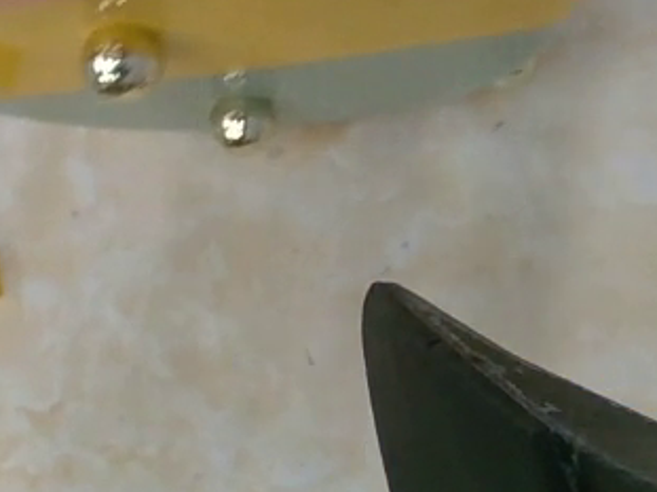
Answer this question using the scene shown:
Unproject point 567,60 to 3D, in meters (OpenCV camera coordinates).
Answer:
(0.082, -0.066, 0.338)

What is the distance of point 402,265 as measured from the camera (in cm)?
35.1

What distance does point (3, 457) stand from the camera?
1.335 ft

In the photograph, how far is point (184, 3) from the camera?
222mm

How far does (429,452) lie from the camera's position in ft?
0.405

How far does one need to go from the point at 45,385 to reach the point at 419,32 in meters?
0.247

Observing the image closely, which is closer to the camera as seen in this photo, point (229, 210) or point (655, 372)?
point (655, 372)

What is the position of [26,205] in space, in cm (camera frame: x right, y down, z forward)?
(-14.3, -1.8, 41.7)

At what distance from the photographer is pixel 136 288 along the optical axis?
15.36 inches

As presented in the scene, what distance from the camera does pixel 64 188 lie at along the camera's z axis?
16.17 inches

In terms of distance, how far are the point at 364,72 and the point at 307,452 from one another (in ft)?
0.488

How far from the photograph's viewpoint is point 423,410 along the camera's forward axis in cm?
12.6

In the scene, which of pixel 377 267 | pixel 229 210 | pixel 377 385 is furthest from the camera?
pixel 229 210

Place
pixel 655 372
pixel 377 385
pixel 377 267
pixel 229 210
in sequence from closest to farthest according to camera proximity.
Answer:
pixel 377 385
pixel 655 372
pixel 377 267
pixel 229 210

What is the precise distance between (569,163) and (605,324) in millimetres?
55

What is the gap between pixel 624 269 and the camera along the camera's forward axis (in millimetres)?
325

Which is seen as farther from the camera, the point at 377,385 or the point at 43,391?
the point at 43,391

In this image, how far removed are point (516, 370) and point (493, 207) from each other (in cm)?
23.1

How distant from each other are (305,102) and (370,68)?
38mm

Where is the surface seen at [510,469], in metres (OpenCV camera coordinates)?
(0.018, 0.022, 0.099)

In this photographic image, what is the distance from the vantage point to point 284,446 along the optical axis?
0.360 m

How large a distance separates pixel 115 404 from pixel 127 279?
54 millimetres
